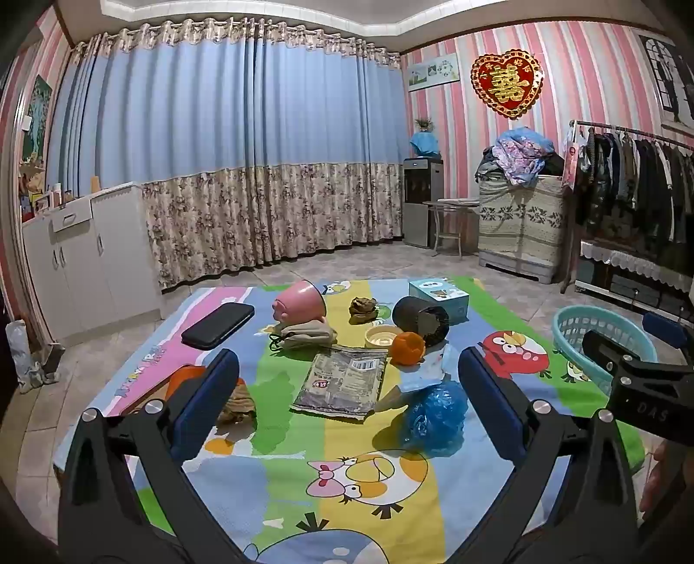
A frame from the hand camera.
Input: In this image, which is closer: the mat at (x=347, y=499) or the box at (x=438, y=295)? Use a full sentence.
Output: Weighing the mat at (x=347, y=499) against the box at (x=438, y=295) for camera distance, the nearer is the mat.
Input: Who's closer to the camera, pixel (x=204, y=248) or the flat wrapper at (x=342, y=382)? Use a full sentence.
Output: Between pixel (x=204, y=248) and the flat wrapper at (x=342, y=382), the one more in the foreground is the flat wrapper at (x=342, y=382).
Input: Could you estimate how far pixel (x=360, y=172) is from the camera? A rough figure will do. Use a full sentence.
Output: Seen from the camera, pixel (x=360, y=172) lies at a depth of 281 cm.
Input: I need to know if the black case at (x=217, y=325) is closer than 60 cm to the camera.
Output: yes
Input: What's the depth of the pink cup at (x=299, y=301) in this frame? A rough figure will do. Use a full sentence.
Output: The camera is separated from the pink cup at (x=299, y=301) by 43 cm.
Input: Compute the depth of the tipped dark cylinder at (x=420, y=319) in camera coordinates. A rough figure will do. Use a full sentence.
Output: The distance between the lens and the tipped dark cylinder at (x=420, y=319) is 37 cm.
